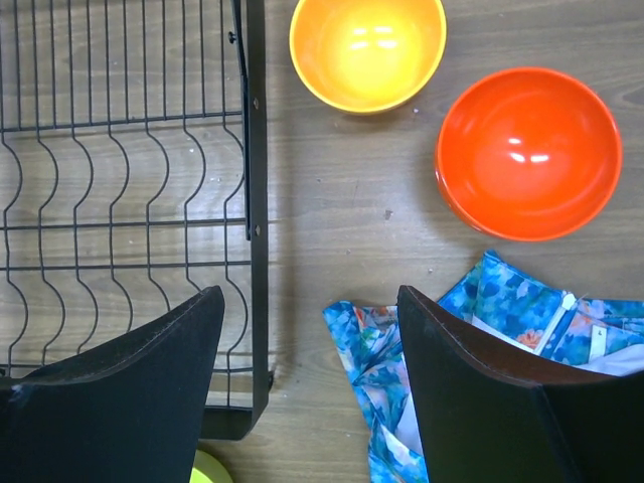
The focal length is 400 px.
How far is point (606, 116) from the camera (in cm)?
24.5
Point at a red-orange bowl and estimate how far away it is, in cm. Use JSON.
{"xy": [528, 151], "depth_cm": 27.2}
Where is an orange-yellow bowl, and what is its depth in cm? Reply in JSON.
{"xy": [367, 50], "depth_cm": 31.6}
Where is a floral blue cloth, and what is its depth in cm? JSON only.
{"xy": [510, 301], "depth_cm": 28.3}
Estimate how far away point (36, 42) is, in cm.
37.2
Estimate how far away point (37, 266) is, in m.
0.380
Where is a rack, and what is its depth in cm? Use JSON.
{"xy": [121, 151], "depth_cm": 36.7}
